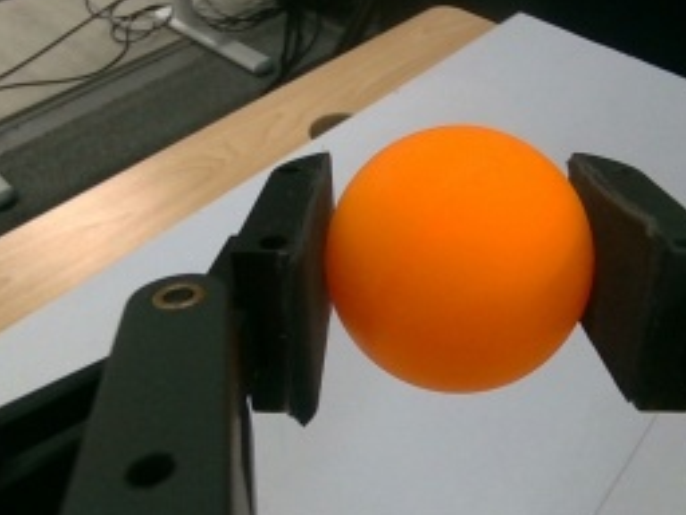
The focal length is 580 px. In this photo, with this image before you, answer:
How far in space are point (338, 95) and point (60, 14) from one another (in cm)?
205.0

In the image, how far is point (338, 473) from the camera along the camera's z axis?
0.906 ft

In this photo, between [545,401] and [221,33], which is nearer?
[545,401]

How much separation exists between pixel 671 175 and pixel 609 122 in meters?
0.075

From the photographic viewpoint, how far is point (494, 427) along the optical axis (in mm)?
287

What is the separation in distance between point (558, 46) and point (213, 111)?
1.343 metres

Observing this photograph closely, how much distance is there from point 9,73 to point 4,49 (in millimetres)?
173

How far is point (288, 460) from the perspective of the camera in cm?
28.2

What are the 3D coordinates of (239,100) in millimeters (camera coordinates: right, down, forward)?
(-299, -464, 1765)

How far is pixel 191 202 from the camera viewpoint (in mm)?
448

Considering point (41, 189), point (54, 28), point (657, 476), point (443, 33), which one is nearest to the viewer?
point (657, 476)

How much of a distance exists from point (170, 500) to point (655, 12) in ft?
4.405

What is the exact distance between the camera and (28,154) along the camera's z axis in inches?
63.98

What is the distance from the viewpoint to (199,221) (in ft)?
1.303

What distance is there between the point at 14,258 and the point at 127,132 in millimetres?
1362

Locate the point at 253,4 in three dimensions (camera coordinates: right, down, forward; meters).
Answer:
(-0.325, -0.936, 2.189)

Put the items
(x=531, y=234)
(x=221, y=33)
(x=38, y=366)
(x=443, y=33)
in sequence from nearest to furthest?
(x=531, y=234) < (x=38, y=366) < (x=443, y=33) < (x=221, y=33)

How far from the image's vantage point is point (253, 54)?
73.63 inches

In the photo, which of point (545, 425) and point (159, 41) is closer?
point (545, 425)

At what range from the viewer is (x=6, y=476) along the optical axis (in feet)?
0.218

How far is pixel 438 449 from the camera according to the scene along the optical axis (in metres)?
0.281

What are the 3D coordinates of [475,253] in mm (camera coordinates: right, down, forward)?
(19, -1, 81)
